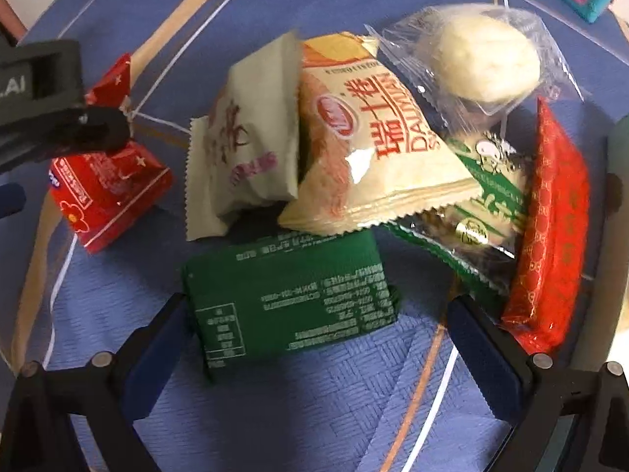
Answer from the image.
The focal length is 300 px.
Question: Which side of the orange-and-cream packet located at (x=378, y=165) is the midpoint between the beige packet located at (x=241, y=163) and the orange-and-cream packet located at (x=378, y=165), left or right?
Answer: left

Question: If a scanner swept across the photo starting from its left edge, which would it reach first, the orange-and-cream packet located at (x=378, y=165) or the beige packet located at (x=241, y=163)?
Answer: the beige packet

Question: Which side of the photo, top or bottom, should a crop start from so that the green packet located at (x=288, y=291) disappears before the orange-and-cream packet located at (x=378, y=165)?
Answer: bottom

